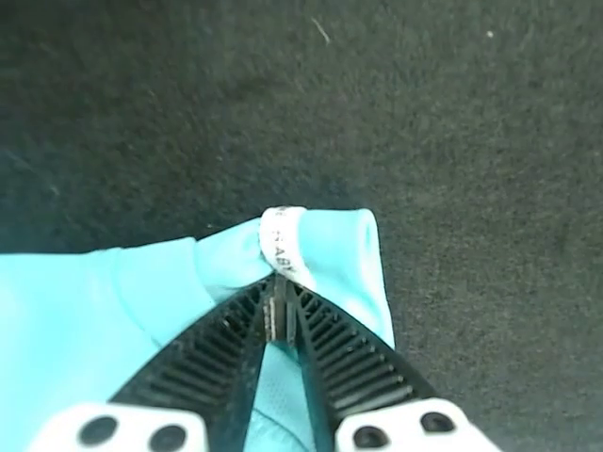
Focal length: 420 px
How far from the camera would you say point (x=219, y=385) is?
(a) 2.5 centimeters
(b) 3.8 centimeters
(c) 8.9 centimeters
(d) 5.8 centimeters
c
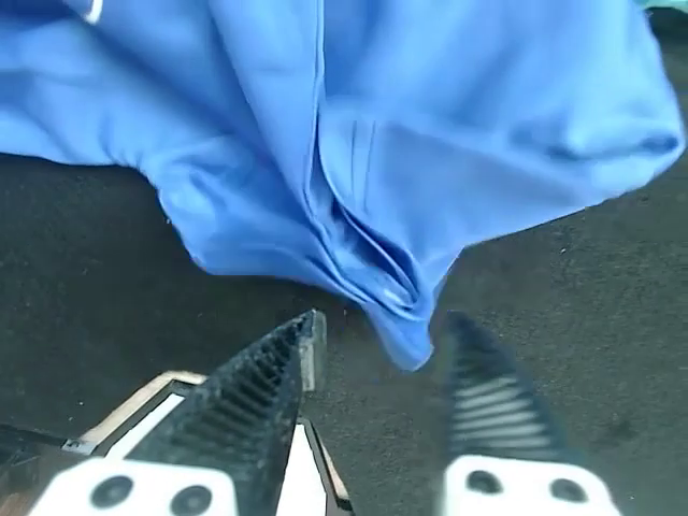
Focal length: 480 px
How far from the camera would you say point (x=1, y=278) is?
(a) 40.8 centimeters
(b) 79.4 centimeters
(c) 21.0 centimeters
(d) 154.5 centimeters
c
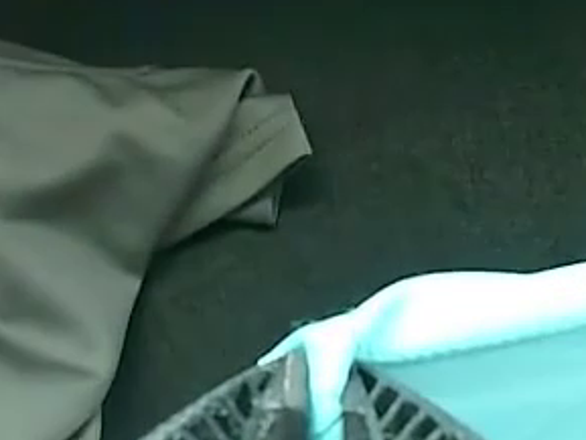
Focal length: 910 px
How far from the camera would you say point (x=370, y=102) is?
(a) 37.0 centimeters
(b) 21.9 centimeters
a
